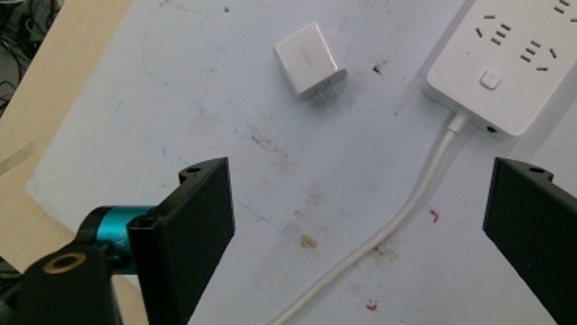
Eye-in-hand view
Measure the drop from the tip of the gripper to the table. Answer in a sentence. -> I'd estimate 19 cm.
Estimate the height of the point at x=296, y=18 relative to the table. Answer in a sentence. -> It's 0 cm up.
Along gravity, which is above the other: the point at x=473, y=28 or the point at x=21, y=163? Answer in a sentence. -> The point at x=473, y=28 is higher.
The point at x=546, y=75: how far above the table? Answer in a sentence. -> It's 3 cm up.
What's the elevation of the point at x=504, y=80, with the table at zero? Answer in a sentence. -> Its height is 3 cm.
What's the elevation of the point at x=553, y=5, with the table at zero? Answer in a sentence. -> Its height is 3 cm.
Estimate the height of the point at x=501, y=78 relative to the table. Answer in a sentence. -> Its height is 3 cm.
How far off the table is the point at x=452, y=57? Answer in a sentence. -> It's 3 cm up.
